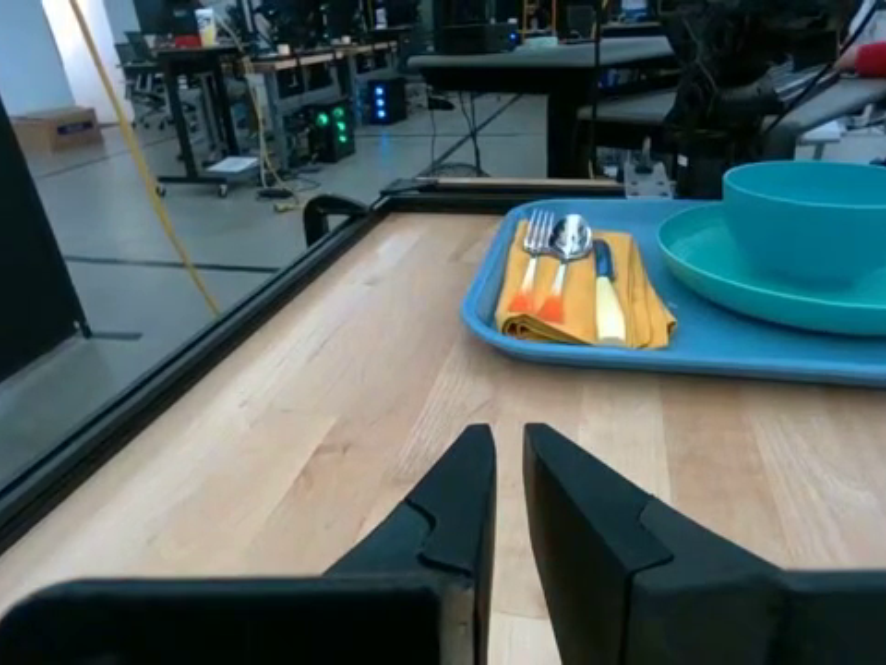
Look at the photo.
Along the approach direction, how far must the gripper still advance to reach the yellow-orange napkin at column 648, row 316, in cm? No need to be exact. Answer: Estimated 32 cm.
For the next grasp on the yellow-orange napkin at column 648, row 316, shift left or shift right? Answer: Right, no doubt.
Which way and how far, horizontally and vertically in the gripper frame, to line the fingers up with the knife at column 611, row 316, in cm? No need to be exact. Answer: The sideways and vertical offset from the gripper's axis to the knife at column 611, row 316 is 11 cm to the right and 8 cm down.
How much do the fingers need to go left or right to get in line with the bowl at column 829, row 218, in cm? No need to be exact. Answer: Something like 25 cm to the right.
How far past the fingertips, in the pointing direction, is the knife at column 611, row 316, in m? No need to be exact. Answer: Looks like 0.31 m.
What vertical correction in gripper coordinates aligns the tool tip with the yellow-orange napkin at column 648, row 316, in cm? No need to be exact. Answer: For the arm to point straight at the yellow-orange napkin at column 648, row 316, its up/down shift in the tool frame is 8 cm down.
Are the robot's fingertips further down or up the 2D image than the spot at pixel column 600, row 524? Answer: In the 2D image, the robot's fingertips appear further up.
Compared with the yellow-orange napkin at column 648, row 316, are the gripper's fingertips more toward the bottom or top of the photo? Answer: The gripper's fingertips are nearer the bottom of the photo than the yellow-orange napkin at column 648, row 316.
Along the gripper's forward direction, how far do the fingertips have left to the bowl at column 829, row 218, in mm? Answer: I'd say 307 mm.
